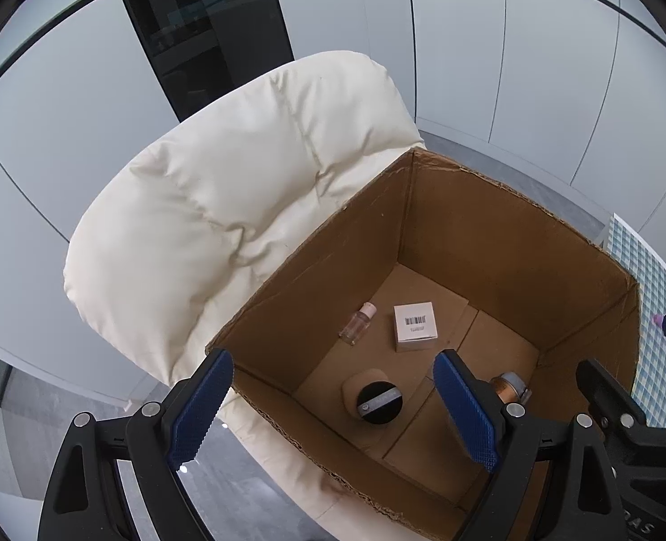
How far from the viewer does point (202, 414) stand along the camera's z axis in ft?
0.24

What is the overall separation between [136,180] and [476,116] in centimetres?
136.7

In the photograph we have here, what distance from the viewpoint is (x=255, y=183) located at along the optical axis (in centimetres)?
29.9

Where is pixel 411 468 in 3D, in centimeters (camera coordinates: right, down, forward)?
(9.9, 24.8, 27.4)

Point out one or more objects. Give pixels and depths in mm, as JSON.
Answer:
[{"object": "black-lidded round jar", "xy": [376, 403], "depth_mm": 297}, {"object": "cream padded chair", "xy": [226, 207], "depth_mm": 286}]

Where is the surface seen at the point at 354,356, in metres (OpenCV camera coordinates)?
(0.029, 0.118, 0.368)

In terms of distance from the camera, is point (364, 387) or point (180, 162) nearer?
point (180, 162)

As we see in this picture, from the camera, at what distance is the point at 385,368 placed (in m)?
0.35

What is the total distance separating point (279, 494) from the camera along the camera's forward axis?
1.951 feet

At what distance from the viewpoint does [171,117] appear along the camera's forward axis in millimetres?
474

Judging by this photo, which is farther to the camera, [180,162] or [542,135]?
[542,135]

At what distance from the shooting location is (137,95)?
14.82 inches

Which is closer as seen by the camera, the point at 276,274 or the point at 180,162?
the point at 276,274

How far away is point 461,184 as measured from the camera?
255 mm

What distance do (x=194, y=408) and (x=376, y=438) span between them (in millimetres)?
305

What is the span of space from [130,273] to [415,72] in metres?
1.41

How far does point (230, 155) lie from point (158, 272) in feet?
0.48

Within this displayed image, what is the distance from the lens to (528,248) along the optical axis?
9.61 inches
